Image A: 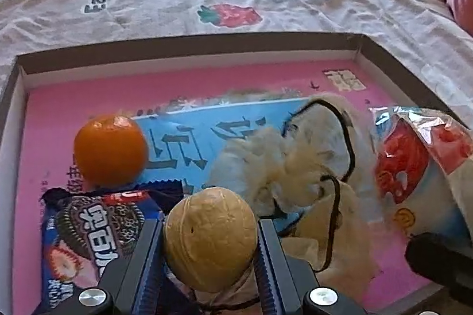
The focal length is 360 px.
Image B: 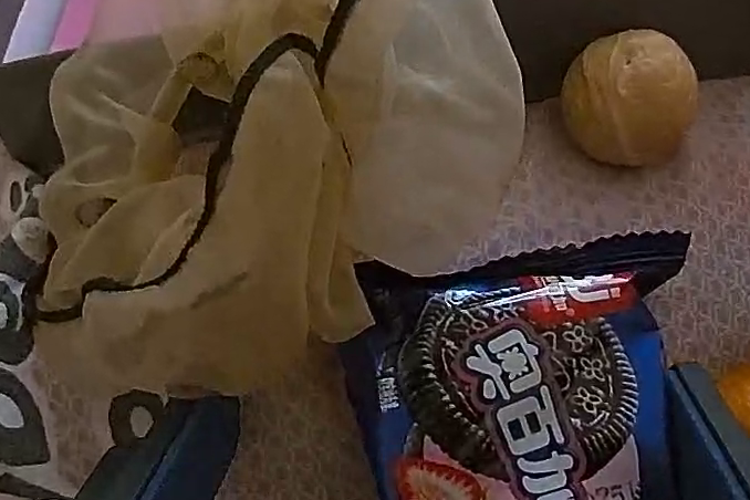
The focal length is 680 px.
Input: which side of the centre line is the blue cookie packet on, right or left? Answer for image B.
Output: right
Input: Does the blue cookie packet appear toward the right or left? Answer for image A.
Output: left
